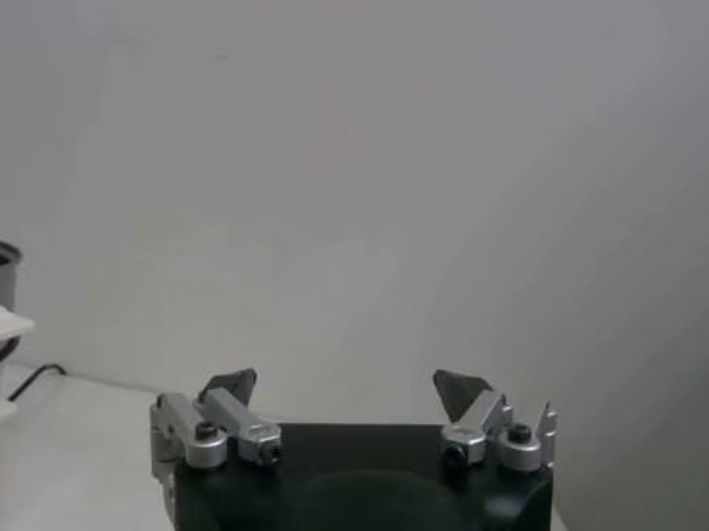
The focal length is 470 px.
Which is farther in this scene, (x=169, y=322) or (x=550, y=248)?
(x=169, y=322)

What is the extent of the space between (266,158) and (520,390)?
437 millimetres

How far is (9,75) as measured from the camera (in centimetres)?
62.5

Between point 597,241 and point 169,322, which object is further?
point 169,322

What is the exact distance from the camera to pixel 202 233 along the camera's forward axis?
0.62m

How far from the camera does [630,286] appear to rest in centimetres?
58.1

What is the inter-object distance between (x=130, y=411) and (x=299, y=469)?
0.54 m

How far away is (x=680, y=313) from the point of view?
0.58 meters

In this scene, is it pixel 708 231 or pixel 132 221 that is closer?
pixel 708 231

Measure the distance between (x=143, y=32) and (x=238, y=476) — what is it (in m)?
0.64

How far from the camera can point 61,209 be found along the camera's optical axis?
63.6cm

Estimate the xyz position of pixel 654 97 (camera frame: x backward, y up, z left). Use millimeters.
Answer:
(-553, 190, -338)

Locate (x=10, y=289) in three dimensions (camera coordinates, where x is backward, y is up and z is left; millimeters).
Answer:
(-342, -18, 262)

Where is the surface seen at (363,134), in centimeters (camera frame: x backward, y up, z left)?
(-58.6, 16.1, -1.0)

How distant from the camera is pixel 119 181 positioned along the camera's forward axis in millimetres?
624

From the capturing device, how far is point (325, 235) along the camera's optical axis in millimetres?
604

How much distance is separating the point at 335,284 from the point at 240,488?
1.587 feet

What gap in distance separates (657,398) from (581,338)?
118 millimetres

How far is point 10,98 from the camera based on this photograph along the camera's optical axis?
62.8cm

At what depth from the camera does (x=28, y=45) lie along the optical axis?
24.36 inches

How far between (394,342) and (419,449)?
18.04 inches
